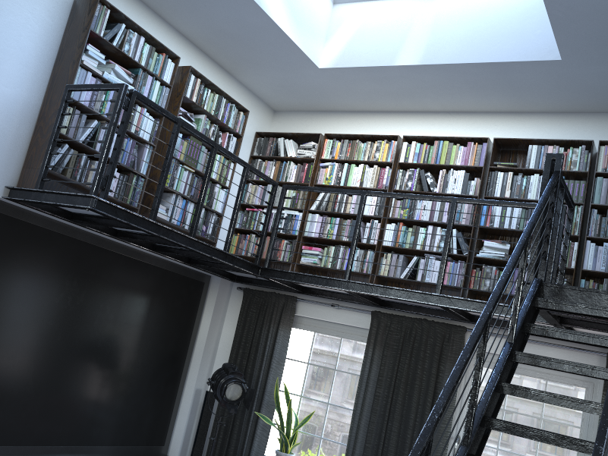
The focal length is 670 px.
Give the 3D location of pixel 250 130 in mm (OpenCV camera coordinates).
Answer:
(-614, -1105, 7615)

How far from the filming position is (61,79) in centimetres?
513

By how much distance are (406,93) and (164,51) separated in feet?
7.90

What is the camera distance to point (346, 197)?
695cm

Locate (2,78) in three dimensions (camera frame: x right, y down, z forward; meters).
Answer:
(-2.22, -1.10, 4.85)

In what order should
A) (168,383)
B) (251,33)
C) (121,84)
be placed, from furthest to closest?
(168,383) > (251,33) > (121,84)

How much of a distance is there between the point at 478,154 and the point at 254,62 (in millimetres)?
2380

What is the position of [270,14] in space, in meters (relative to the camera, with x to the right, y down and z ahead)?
(-0.29, -1.84, 5.76)

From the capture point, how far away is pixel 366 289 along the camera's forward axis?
5.84m

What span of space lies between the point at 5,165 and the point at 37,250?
2.63 ft

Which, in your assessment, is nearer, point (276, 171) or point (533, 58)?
point (533, 58)

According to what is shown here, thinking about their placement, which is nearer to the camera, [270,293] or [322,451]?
[322,451]

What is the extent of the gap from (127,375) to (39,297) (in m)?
1.39

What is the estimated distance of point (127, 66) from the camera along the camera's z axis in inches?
226

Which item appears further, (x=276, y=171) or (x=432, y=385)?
(x=276, y=171)

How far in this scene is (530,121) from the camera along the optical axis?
6.53m

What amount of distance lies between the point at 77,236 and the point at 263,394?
2580 millimetres

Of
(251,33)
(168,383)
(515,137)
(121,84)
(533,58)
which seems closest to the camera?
(121,84)

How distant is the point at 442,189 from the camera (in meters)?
6.47

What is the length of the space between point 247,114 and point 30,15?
256cm

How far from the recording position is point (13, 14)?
4869mm

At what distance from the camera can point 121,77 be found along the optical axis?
5.52m

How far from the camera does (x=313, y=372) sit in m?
7.03
